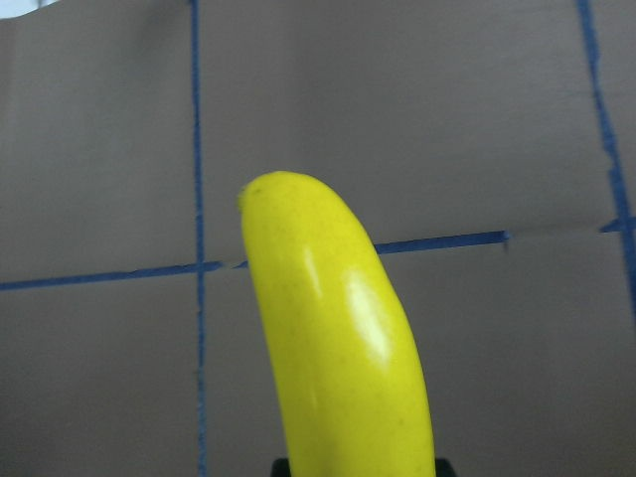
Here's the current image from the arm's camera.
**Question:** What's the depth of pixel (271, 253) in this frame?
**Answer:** Approximately 127 millimeters.

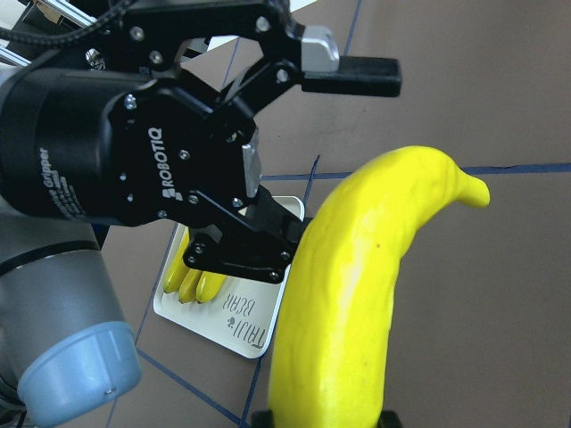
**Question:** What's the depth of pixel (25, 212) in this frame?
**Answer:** Approximately 211 millimeters.

